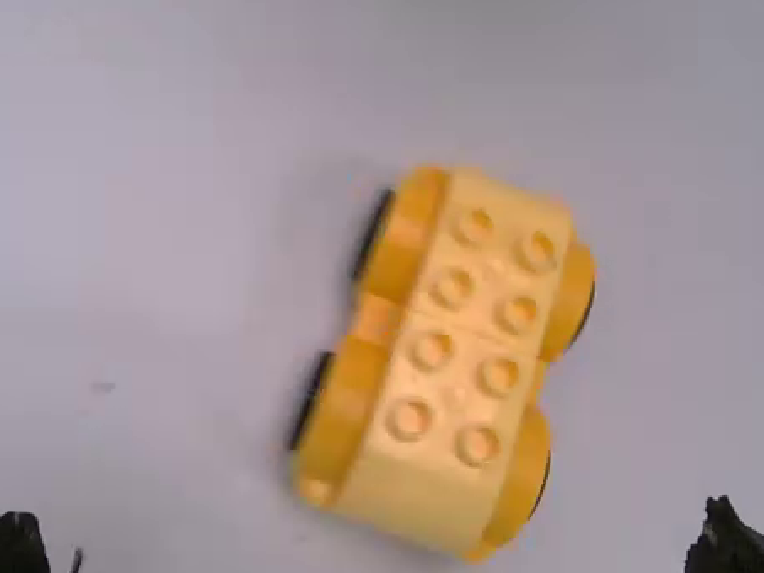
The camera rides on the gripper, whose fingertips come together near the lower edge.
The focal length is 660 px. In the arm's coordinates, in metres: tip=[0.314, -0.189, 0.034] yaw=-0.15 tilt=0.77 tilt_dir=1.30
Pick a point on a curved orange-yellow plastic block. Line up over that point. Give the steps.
Curved orange-yellow plastic block: at (424, 444)
Where the gripper would land: (330, 542)
Error right in the image ≈ 0.017 m
Error up in the image ≈ 0.020 m
Image right, in the arm's axes = (cos(yaw), sin(yaw)) = (cos(-0.15), sin(-0.15)) = (0.989, -0.149)
Image up, in the arm's axes = (-sin(yaw), cos(yaw)) = (0.149, 0.989)
Move = error right · image right + error up · image up = 0.017 · (0.989, -0.149) + 0.020 · (0.149, 0.989) = (0.020, 0.017) m
Target = tip + move = (0.314, -0.189) + (0.020, 0.017) = (0.334, -0.172) m
Distance to move = √(0.020² + 0.017²) = 0.026 m
Already lined up (within 0.02 m)? 0.026 ≥ 0.02, so no
